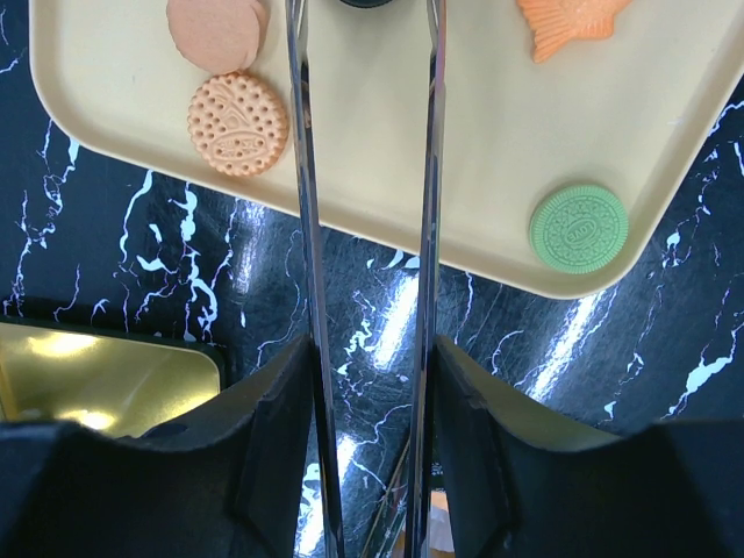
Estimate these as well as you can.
**If the orange cookie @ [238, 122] must leave the photo by the nearest side, which way does it travel, left or right?**
left

**In the camera image, does the orange cookie fail to be on the gripper's left?**
no

